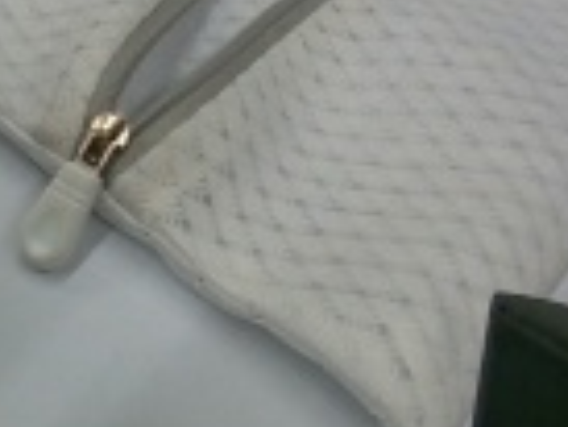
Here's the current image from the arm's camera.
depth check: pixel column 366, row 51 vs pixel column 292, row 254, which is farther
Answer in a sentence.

Pixel column 366, row 51, it's more distant.

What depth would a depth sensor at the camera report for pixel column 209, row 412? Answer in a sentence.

The camera is 6.2 inches from pixel column 209, row 412.

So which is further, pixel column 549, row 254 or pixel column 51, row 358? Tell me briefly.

Pixel column 549, row 254, by depth.

